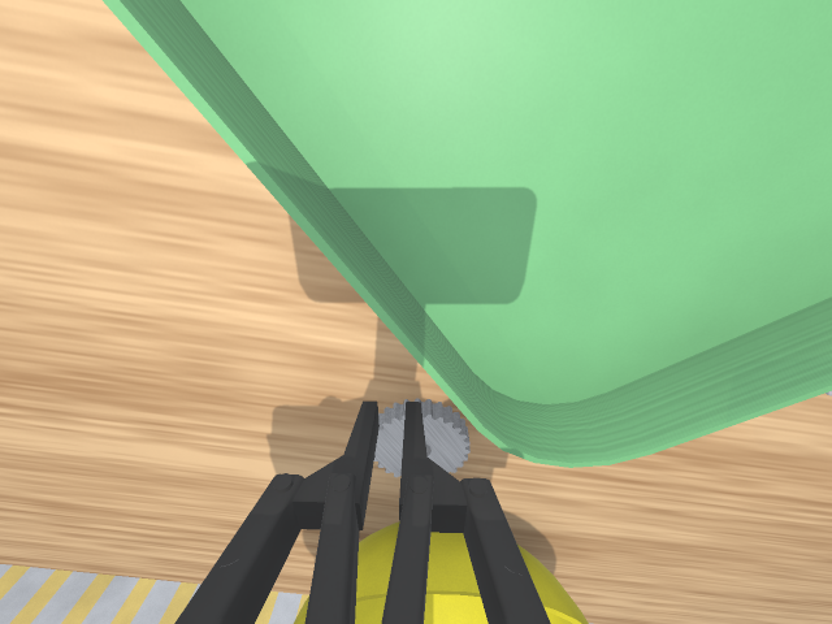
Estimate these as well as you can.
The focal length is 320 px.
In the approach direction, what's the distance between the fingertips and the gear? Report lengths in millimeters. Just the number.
13
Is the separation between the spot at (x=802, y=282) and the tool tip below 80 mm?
no
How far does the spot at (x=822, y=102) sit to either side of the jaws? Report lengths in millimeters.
113 right
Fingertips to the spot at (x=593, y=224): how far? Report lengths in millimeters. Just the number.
91
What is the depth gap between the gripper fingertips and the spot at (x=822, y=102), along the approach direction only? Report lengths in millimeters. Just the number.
17
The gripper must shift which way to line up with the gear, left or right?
right
